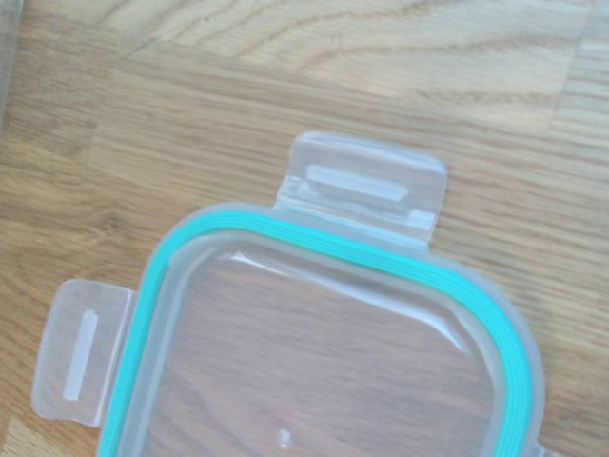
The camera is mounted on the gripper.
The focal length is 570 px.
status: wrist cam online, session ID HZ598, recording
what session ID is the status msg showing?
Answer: The session ID is HZ598.
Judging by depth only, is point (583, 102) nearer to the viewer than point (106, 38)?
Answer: yes
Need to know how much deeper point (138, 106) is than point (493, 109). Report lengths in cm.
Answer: 4.5 centimetres
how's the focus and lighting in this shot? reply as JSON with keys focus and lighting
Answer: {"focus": "slightly soft", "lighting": "bright"}
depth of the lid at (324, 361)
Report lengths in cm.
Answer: 17.2 centimetres
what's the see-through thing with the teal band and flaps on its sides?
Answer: food container lid
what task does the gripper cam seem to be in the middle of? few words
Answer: unclear, maybe handling a container lid
